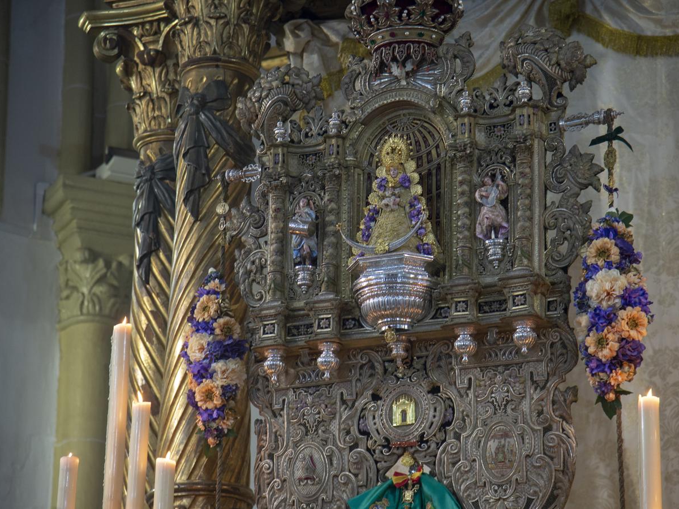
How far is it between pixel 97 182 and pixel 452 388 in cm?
376

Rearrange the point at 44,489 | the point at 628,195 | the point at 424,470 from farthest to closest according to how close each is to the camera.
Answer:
the point at 44,489 > the point at 628,195 > the point at 424,470

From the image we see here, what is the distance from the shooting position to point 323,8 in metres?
7.66

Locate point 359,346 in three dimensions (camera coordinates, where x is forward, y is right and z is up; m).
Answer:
(5.86, 0.08, -0.39)

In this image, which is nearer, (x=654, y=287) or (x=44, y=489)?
(x=654, y=287)

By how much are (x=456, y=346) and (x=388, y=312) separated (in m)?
0.31

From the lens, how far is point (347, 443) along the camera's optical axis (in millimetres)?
5781

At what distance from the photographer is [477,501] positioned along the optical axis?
17.8ft

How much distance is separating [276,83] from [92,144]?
3.16 m

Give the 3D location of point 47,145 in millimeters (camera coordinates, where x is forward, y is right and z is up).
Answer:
(8887, -1880, 702)

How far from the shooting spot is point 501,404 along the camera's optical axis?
5.52 m

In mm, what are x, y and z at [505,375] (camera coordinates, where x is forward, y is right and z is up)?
(5553, 669, -489)

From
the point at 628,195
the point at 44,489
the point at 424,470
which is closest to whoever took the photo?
the point at 424,470

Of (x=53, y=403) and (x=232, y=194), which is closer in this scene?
(x=232, y=194)

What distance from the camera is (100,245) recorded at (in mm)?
8723

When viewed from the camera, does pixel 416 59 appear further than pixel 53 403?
No

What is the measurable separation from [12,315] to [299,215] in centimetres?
304

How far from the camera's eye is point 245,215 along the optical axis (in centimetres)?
625

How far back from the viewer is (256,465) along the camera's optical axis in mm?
5950

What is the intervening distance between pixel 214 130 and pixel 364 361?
5.24 feet

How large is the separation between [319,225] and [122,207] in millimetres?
2968

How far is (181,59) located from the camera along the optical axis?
7.17 m

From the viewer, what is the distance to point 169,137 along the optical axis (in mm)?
7452
